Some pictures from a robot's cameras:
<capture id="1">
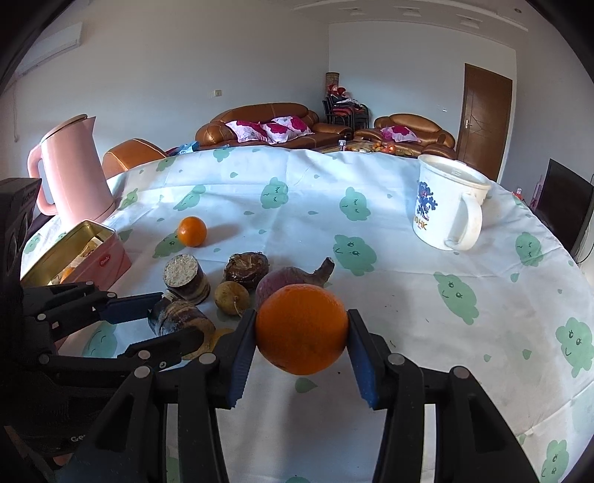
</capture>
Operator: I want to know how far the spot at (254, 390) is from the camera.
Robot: 0.127 meters.
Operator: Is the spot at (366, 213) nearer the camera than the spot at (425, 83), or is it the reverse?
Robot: The spot at (366, 213).
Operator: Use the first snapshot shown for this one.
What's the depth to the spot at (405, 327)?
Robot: 0.161 meters.
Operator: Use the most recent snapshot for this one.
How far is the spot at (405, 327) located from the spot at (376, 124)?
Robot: 3.915 meters.
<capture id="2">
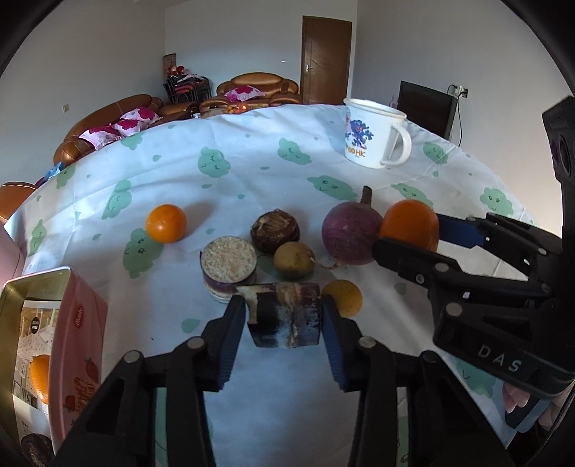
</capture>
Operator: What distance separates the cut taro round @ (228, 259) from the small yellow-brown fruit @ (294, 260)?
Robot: 0.044 meters.
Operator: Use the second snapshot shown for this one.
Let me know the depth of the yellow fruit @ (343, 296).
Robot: 0.128 meters.
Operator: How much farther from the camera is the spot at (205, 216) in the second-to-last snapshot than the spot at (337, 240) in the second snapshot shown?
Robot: 0.158 meters.
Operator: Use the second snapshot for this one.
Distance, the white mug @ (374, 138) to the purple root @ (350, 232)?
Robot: 0.212 meters.
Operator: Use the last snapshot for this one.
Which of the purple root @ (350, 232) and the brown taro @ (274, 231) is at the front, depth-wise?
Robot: The purple root.
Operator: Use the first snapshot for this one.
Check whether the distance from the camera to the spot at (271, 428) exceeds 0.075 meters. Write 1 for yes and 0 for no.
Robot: 1
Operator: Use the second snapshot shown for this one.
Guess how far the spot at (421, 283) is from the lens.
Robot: 0.092 meters.
